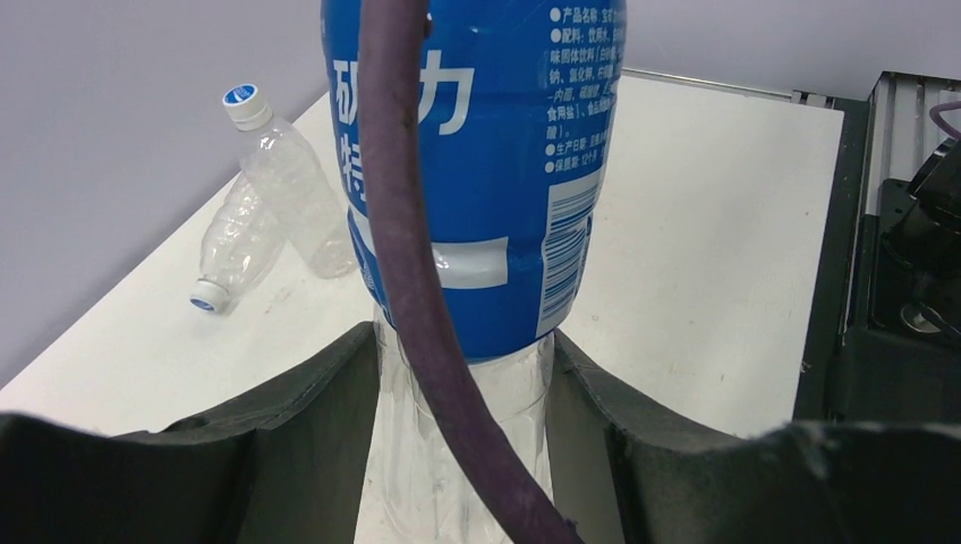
I'm about to grab the plain bottle at <278, 158>. How wide is it? Round it. Answer in a sentence.
That'd be about 6 cm.
Farther one, the plain bottle at <278, 158> or the blue label at <521, 57>? Answer in a sentence.
The plain bottle is deeper.
